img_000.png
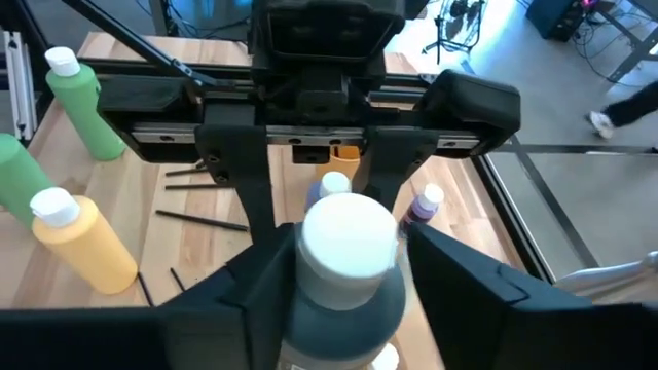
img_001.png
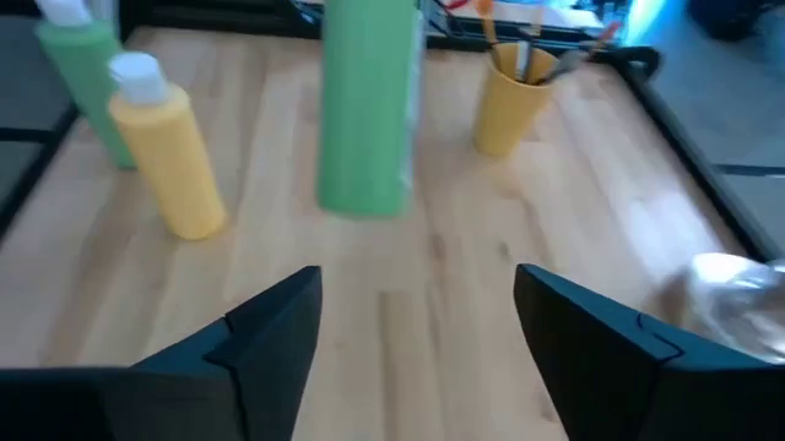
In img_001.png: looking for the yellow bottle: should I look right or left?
Left
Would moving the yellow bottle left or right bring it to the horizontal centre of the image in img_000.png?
Right
